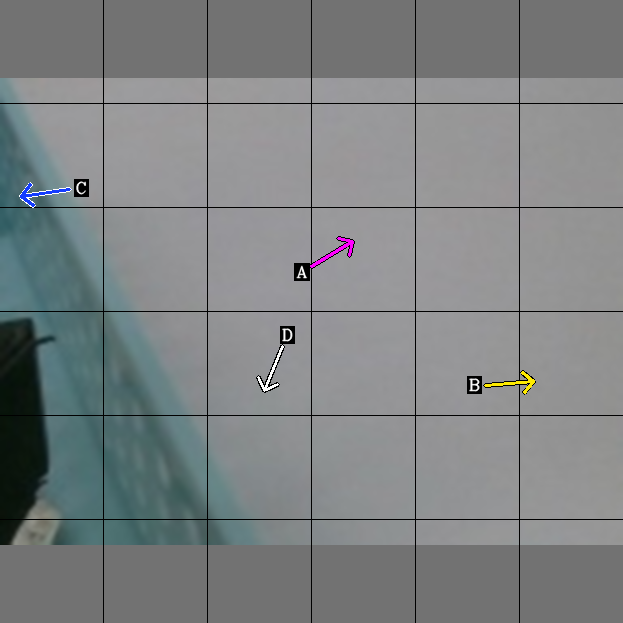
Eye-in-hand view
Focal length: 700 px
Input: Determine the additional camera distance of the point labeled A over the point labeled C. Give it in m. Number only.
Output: 0.087
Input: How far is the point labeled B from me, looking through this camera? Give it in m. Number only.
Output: 0.263
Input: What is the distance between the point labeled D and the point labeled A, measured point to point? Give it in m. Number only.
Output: 0.092
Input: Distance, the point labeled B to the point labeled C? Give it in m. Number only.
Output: 0.191
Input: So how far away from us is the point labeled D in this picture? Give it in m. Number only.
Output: 0.248
